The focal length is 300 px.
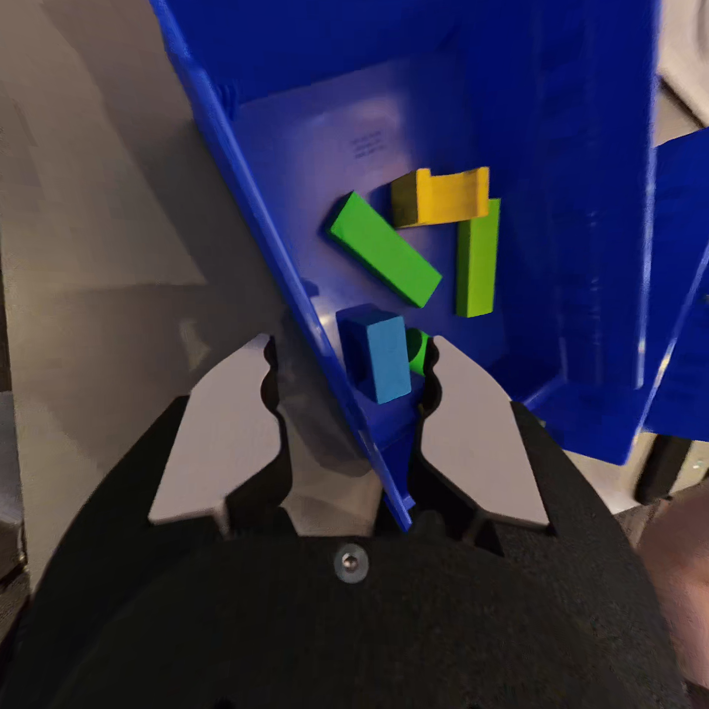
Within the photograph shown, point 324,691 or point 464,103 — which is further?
point 464,103

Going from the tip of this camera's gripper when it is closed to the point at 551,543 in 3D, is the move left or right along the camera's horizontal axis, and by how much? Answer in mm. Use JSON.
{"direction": "right", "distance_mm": 38}

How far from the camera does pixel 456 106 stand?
0.701ft

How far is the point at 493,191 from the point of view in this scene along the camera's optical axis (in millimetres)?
237

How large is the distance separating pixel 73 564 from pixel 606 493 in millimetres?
706

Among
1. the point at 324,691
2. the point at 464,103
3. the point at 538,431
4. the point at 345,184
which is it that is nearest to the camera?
the point at 324,691

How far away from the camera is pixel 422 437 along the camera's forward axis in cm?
7.8

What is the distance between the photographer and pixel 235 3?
10.1cm

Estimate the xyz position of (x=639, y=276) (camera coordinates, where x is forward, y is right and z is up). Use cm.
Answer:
(19.1, 18.3, 5.0)

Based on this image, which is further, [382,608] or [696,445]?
[696,445]

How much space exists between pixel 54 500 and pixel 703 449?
112.1 centimetres

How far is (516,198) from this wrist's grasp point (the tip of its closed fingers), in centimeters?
18.5

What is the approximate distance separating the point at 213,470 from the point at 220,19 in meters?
0.15

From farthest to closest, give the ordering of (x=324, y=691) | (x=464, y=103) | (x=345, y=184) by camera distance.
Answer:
(x=464, y=103), (x=345, y=184), (x=324, y=691)

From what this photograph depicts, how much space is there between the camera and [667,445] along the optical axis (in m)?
0.53

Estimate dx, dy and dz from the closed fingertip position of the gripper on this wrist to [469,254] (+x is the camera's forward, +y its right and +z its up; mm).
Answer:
(90, 92, 71)

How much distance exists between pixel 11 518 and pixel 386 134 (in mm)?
434

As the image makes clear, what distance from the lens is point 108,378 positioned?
0.548 ft

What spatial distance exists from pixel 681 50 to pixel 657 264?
0.26m

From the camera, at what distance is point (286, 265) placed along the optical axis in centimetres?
9.5

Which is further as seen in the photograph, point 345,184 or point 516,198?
point 516,198

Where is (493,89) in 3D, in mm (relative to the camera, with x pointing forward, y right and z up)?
(198, 93, 177)

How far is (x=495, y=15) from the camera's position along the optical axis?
17.1 cm

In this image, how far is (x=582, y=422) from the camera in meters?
0.27

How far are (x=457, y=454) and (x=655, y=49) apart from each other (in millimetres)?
214

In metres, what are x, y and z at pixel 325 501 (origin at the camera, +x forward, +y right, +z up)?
(0.258, -0.025, -0.127)

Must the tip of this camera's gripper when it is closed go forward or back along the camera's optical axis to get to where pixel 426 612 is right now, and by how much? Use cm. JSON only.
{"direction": "back", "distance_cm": 10.0}
